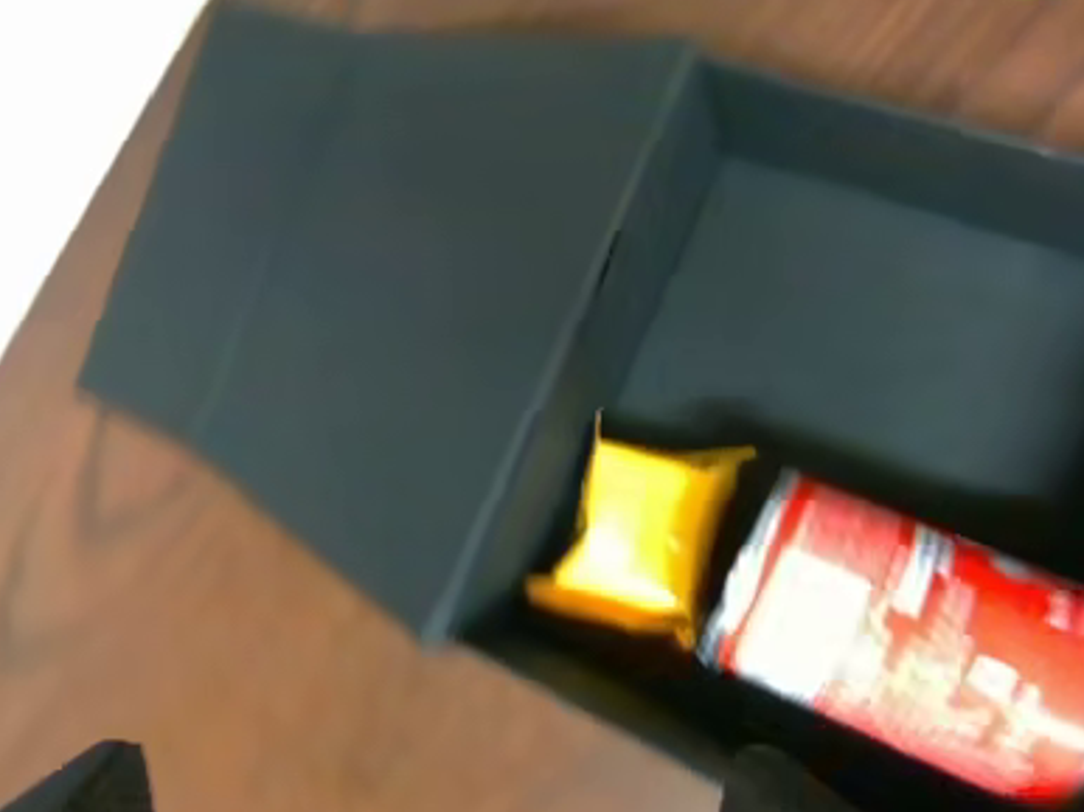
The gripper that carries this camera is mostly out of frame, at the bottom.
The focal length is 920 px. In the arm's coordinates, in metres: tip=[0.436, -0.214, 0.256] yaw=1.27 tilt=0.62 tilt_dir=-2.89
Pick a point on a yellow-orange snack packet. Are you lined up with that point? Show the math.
Yellow-orange snack packet: at (624, 583)
Spot straight below the gripper: (662, 604)
Gap right in the image ≈ -0.012 m
Gap up in the image ≈ 0.007 m
Image right, in the arm's axes = (cos(yaw), sin(yaw)) = (cos(1.27), sin(1.27)) = (0.296, 0.955)
Image up, in the arm's axes = (-sin(yaw), cos(yaw)) = (-0.955, 0.296)
Move = gap right · image right + gap up · image up = -0.012 · (0.296, 0.955) + 0.007 · (-0.955, 0.296) = (-0.010, -0.009) m
Target = tip + move = (0.436, -0.214) + (-0.010, -0.009) = (0.426, -0.223) m
Distance to move = √((-0.010)² + (-0.009)²) = 0.013 m
Lined up (within 0.02 m)? 0.013 < 0.02, so yes
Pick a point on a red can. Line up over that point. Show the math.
Red can: at (942, 647)
Spot straight below the gripper: (662, 604)
Gap right in the image ≈ 0.079 m
Gap up in the image ≈ -0.005 m
Image right, in the arm's axes = (cos(yaw), sin(yaw)) = (cos(1.27), sin(1.27)) = (0.296, 0.955)
Image up, in the arm's axes = (-sin(yaw), cos(yaw)) = (-0.955, 0.296)
Move = gap right · image right + gap up · image up = 0.079 · (0.296, 0.955) + (-0.005) · (-0.955, 0.296) = (0.028, 0.074) m
Target = tip + move = (0.436, -0.214) + (0.028, 0.074) = (0.464, -0.140) m
Distance to move = √(0.028² + 0.074²) = 0.079 m
Lined up before the move (within 0.02 m)? 0.079 ≥ 0.02, so no
